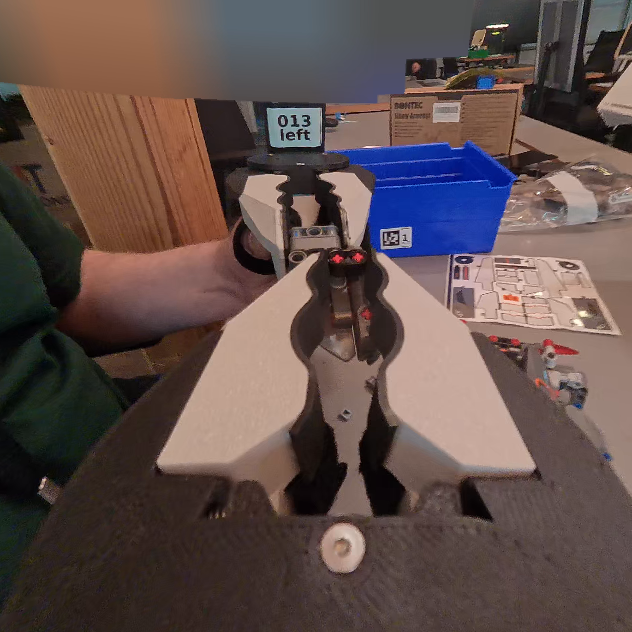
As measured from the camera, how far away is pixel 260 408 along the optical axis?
7.6 cm

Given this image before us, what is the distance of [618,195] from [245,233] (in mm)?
540

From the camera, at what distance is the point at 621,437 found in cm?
25.1

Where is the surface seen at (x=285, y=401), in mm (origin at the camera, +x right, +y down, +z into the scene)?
(-6, 16, 77)

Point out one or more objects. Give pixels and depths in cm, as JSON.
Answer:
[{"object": "black red-pinned connector", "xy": [346, 258], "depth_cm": 13.7}]

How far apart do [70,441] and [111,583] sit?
0.221m

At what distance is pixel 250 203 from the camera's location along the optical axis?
0.621 feet

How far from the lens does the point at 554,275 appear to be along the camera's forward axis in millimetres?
413

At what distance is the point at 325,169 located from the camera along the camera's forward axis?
0.243 m

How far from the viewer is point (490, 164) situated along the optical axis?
18.66 inches

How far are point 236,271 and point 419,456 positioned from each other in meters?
0.282

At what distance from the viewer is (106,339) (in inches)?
15.30

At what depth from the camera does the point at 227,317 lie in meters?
0.382

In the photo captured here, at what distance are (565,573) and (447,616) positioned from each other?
0.017 metres

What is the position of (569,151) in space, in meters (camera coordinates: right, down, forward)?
(0.599, -0.392, 0.800)
